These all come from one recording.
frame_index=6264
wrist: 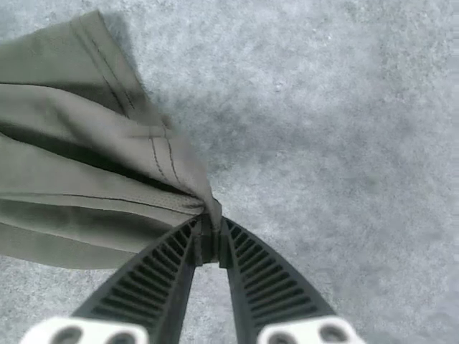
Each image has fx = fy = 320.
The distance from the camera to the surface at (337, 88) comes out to 23.2 cm.
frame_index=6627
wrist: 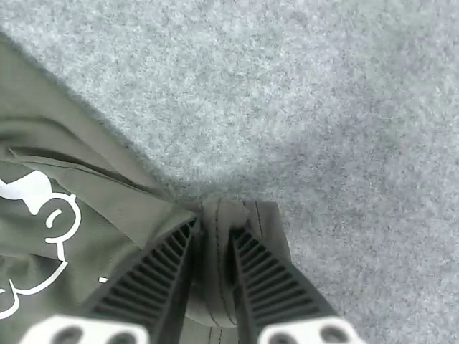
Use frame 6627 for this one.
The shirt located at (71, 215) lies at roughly 17.2 cm from the camera.
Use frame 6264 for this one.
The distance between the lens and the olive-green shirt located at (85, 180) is 17.7 cm.
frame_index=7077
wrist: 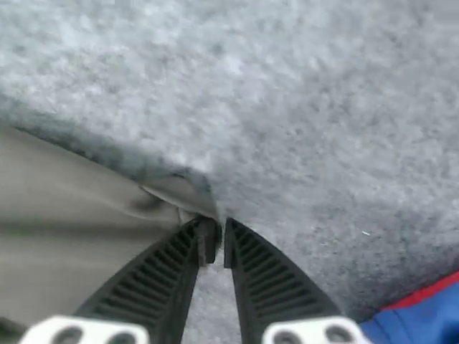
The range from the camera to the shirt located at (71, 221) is 12.7 cm.
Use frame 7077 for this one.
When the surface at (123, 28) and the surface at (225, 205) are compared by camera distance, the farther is the surface at (225, 205).
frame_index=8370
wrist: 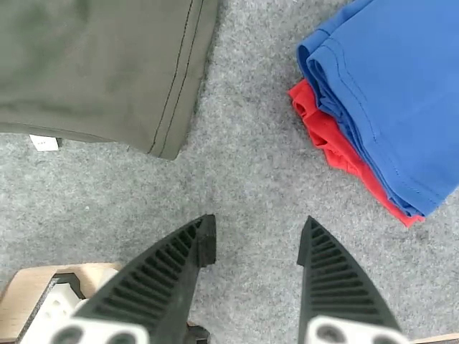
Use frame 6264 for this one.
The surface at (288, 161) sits 23.4 cm from the camera.
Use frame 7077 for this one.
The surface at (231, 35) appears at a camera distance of 10.9 cm.
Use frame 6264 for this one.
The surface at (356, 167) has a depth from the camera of 24.0 cm.
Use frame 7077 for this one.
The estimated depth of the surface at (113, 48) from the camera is 11.1 cm.
